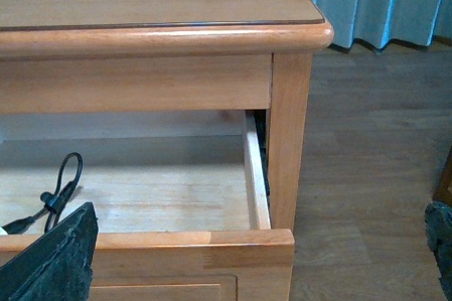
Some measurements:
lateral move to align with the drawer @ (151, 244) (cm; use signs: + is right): -5.6
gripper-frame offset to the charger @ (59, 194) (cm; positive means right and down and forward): -19.5, 23.0, 27.7
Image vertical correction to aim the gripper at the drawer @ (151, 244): down
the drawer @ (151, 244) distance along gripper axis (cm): 11.7
